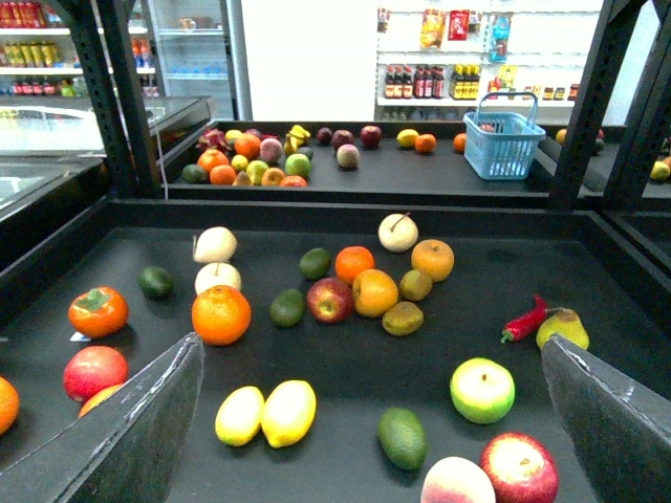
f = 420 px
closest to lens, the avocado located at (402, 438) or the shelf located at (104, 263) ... The avocado.
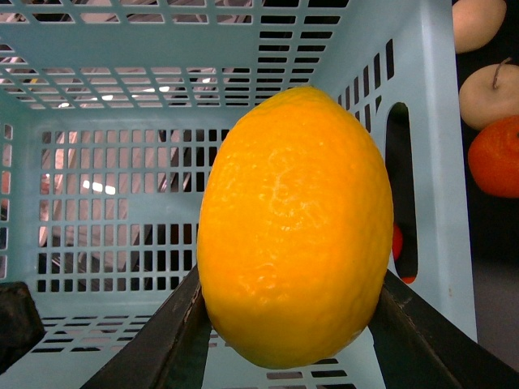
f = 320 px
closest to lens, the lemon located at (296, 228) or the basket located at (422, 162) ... The lemon.
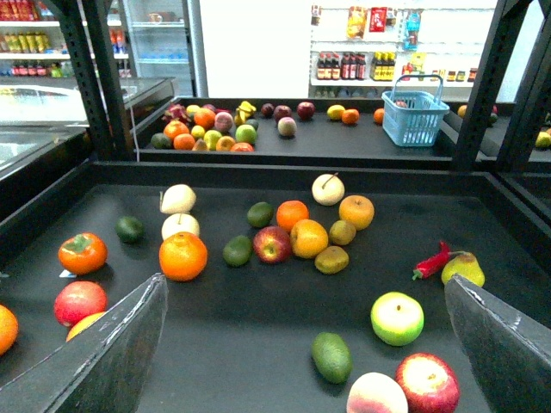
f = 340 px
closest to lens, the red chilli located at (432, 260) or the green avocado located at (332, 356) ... The green avocado.
